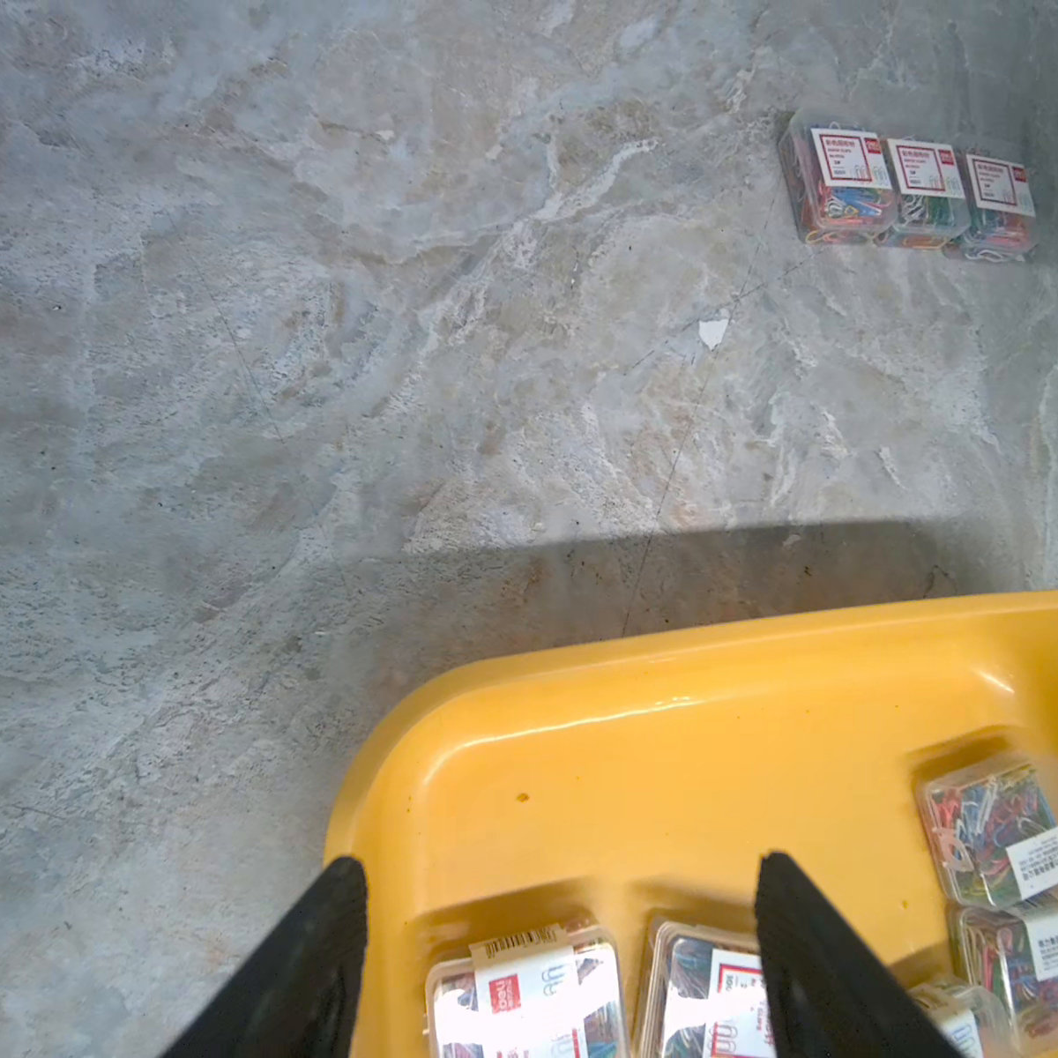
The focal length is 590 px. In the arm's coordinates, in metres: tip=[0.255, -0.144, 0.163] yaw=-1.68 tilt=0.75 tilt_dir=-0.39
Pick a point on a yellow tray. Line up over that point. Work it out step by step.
Yellow tray: at (602, 777)
Where the gripper would land: (468, 772)
Gap right in the picture: about 0.056 m
Gap up in the picture: about -0.004 m
Picture right, in the arm's axes = (cos(yaw), sin(yaw)) = (cos(-1.68), sin(-1.68)) = (-0.109, -0.994)
Picture up, in the arm's axes = (-sin(yaw), cos(yaw)) = (0.994, -0.109)
Move = gap right * picture right + gap up * picture up = 0.056 * (-0.109, -0.994) + (-0.004) * (0.994, -0.109) = (-0.010, -0.055) m
Goal = tip + move = (0.255, -0.144) + (-0.010, -0.055) = (0.245, -0.199) m
Length of the move = sqrt((-0.010)^2 + (-0.055)^2) = 0.056 m
Already lined up (within 0.02 m)? 0.056 >= 0.02, so no
